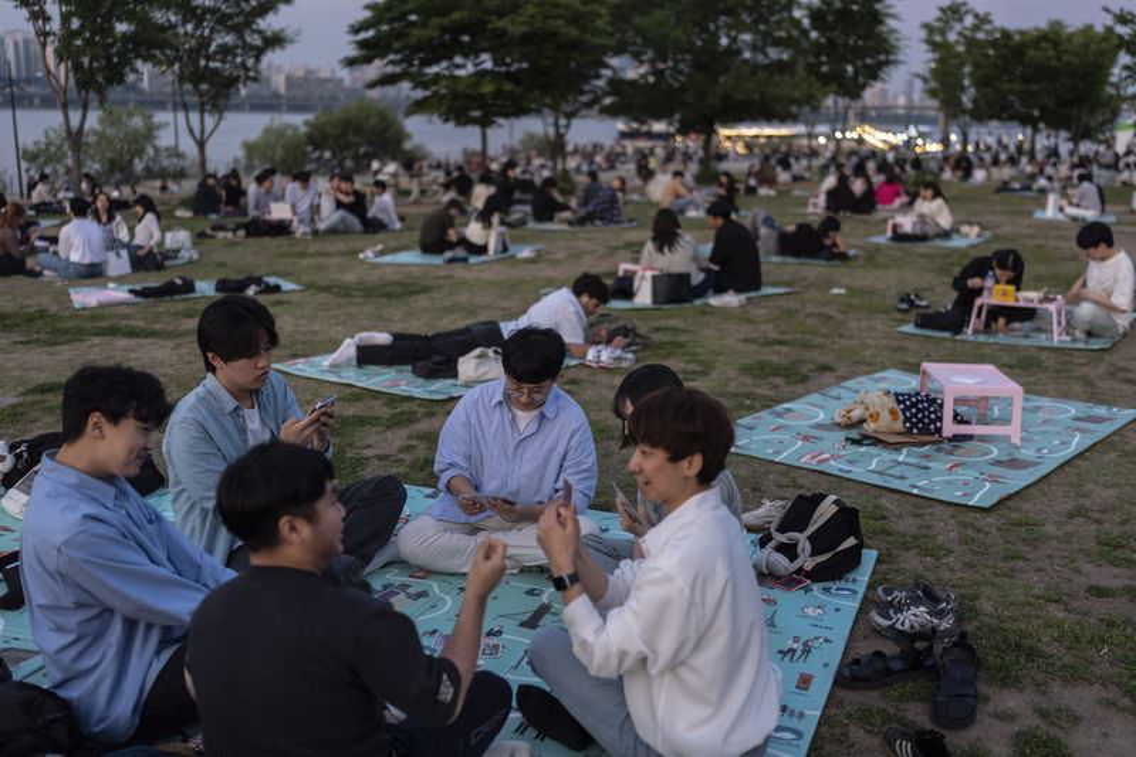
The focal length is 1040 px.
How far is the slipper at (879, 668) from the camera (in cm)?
400.0
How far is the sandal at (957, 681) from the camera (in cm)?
381.5
